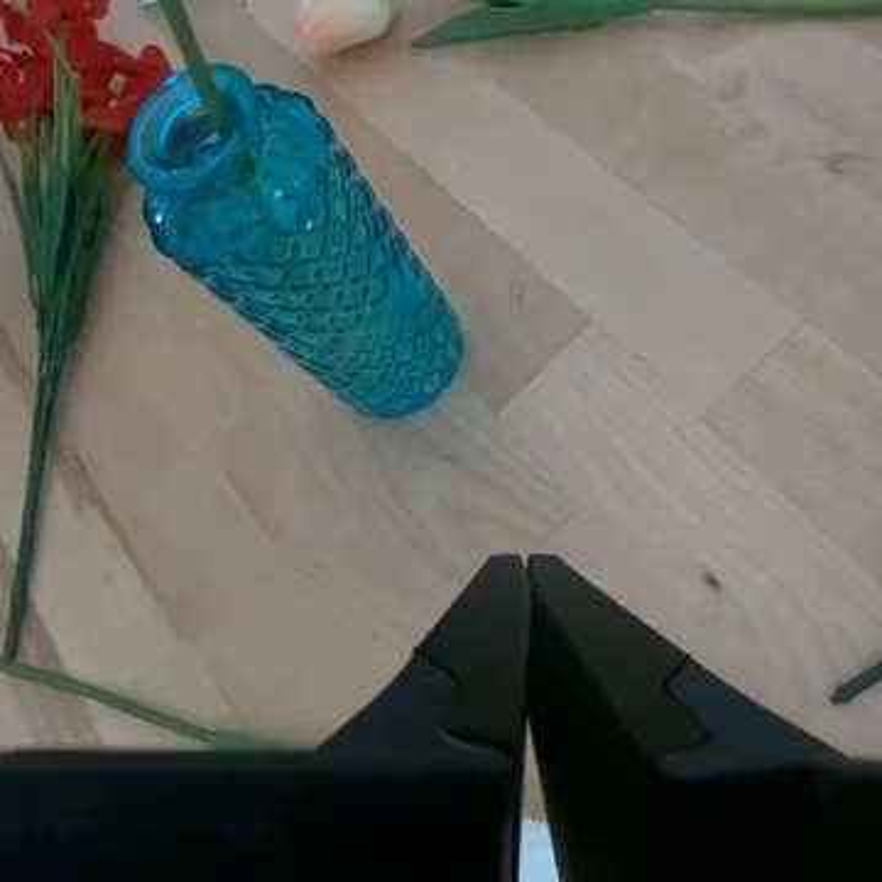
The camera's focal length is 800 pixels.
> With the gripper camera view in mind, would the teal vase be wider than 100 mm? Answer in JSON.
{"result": false}
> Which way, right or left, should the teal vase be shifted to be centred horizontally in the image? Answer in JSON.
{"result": "right"}
